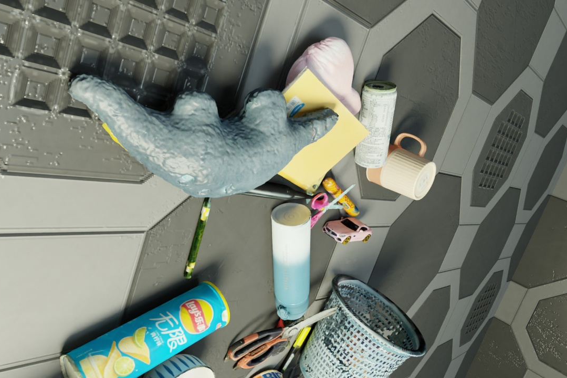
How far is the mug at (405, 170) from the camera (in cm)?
92.8
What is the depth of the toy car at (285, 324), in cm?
91.9
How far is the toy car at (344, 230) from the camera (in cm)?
92.4
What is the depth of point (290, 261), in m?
0.781
